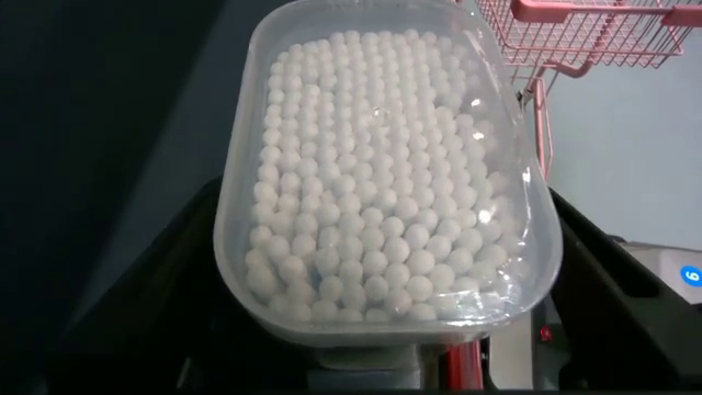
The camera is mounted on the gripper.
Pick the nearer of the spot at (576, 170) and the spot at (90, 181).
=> The spot at (90, 181).
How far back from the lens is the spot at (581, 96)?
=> 1287 millimetres.
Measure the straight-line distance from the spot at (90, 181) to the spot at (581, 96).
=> 1514 millimetres.
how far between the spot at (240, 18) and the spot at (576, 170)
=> 1227 millimetres.
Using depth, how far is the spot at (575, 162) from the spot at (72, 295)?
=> 1338 millimetres.
